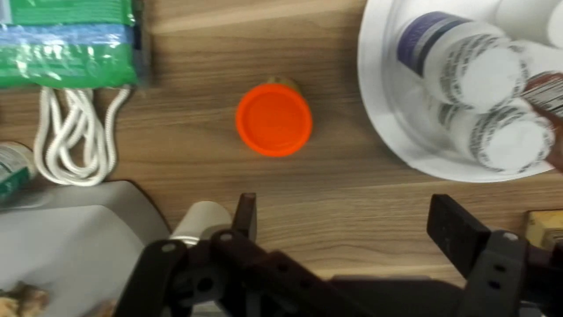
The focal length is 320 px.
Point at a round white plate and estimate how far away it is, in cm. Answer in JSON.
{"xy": [396, 99], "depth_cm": 24.7}
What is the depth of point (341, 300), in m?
0.076
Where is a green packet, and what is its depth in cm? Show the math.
Position in the image: (55, 66)
Endpoints: (68, 45), (69, 87)
Size in the image = sqrt((69 - 68)^2 + (87 - 45)^2) = 42 px
Actual size ≈ 2.9 cm
Distance from the camera = focal length * actual size / size in the image = 320 * 2.9 / 42 = 22.1 cm
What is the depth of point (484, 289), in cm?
8.2
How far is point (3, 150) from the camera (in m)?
0.282
